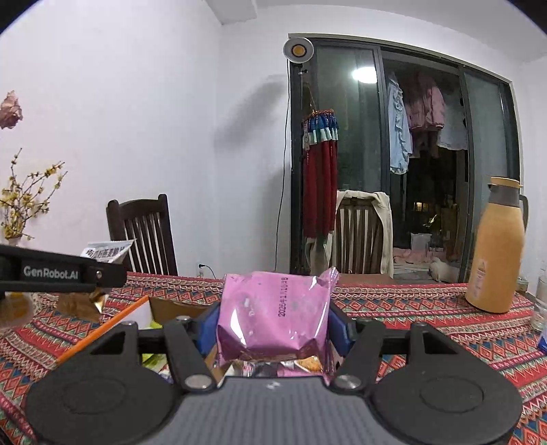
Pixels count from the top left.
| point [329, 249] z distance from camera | 151 centimeters |
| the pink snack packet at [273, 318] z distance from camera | 12 centimeters |
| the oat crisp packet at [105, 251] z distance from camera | 18 centimeters |
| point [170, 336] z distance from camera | 8 centimeters |
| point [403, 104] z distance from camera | 225 centimeters |
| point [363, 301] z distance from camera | 54 centimeters |
